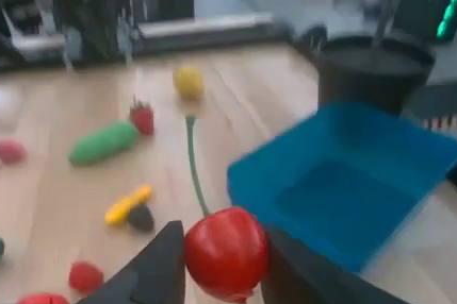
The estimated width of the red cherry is 1 inch.
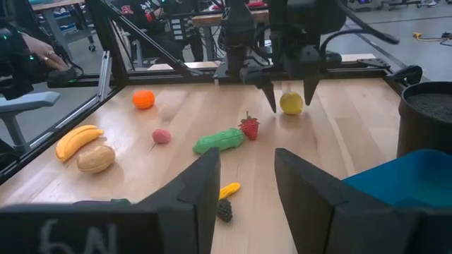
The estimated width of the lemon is 2 inches.
